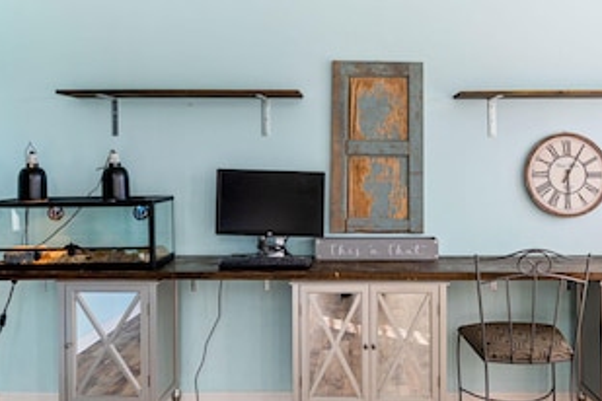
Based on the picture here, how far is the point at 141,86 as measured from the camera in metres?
3.72

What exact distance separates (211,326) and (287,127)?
1189 mm

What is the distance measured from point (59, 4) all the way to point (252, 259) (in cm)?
185

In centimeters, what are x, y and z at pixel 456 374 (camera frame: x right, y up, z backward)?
(87, -97, -348)

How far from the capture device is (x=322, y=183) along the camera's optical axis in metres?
3.44

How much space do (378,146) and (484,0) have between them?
3.35 ft

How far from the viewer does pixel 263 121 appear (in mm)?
3606

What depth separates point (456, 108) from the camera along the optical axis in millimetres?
3410

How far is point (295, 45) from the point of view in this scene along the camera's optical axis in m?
3.55

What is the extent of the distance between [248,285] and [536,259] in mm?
1602

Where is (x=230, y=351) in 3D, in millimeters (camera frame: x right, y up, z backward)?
(-364, -831, -3721)

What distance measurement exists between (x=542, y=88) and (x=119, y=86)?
7.83 feet

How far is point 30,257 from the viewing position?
350 cm

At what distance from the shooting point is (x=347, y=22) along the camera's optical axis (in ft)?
11.4

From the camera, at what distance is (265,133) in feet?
11.8

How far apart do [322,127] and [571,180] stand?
1436 millimetres

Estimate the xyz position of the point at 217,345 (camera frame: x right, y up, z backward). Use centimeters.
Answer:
(-44, -80, -373)

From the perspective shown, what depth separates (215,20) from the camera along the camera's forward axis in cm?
363
